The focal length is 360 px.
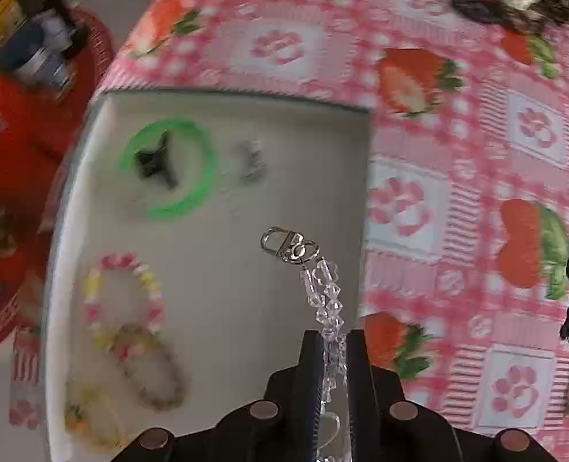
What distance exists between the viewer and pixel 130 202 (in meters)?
0.25

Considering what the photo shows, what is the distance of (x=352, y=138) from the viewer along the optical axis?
0.26m

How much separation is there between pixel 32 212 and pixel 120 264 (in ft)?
1.08

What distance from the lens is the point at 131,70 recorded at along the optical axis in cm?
28.1

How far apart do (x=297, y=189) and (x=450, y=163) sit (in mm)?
127

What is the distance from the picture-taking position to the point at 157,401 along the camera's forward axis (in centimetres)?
21.8

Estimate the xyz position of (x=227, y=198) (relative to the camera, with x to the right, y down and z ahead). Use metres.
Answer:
(-0.041, -0.023, 0.252)

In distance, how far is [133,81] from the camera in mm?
283

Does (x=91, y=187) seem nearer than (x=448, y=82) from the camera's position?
Yes

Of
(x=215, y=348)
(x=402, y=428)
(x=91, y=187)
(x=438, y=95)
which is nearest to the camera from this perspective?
(x=402, y=428)

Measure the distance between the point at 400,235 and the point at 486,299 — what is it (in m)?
0.09

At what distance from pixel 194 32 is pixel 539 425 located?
1.564ft

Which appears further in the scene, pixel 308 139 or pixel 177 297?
pixel 308 139

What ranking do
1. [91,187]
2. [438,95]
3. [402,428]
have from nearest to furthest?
[402,428] → [91,187] → [438,95]

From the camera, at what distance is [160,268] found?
0.24 metres

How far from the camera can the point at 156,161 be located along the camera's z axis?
244mm

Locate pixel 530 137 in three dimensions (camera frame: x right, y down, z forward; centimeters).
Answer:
(22.8, -9.3, 27.1)

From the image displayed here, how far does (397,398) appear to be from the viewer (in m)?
0.08

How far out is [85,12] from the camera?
57.5cm

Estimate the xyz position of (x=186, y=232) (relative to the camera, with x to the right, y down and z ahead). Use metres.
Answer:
(-0.069, 0.001, 0.247)

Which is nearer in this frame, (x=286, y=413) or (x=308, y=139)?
(x=286, y=413)

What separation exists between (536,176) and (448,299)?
14.9 cm

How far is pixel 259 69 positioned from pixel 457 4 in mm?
237
